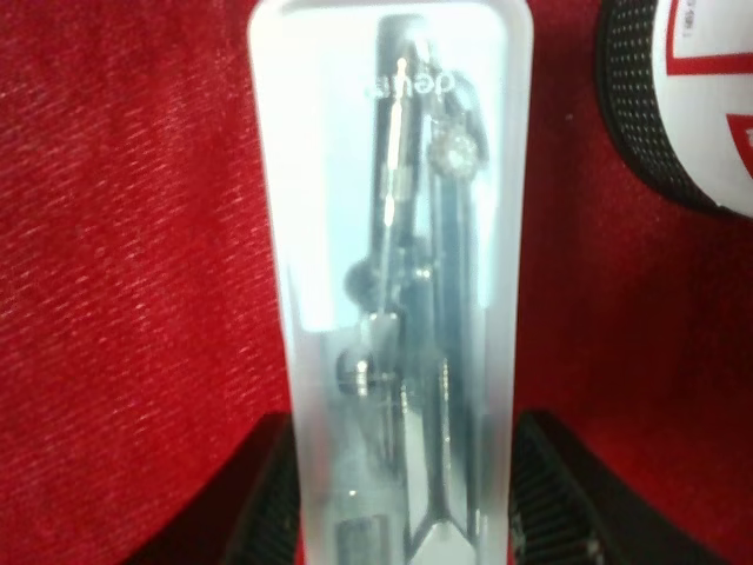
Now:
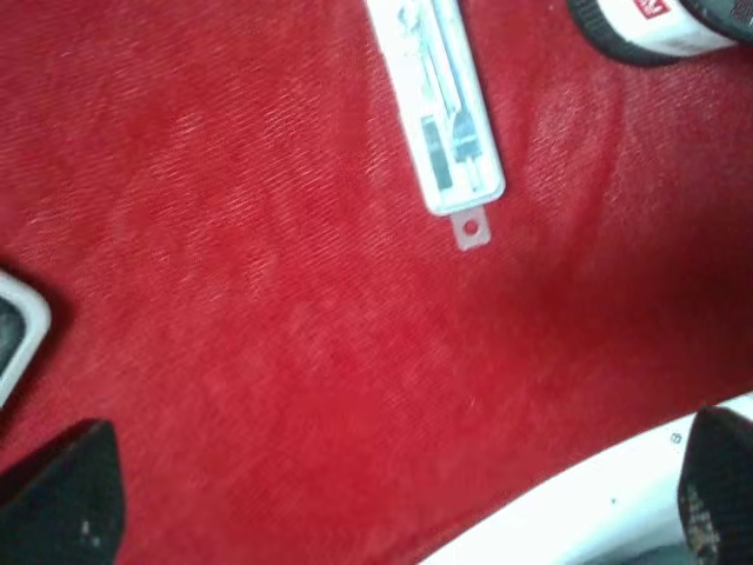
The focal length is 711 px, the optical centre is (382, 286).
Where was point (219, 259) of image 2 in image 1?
out of view
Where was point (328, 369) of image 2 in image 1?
out of view
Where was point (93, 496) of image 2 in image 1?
on the gripper
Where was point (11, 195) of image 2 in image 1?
out of view
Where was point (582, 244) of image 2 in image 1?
hidden
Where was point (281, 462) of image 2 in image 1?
out of view
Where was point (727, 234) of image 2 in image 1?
out of view
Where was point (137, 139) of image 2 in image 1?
out of view
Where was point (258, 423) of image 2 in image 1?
out of view
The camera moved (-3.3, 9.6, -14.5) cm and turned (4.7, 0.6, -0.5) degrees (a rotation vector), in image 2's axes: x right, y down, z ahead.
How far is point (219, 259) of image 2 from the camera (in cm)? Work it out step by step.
Same point in image 1: out of view, so can't triangulate
Depth by eye ≈ 32.8 cm
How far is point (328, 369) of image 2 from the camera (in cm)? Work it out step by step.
Same point in image 1: out of view, so can't triangulate
Depth by eye ≈ 34.3 cm
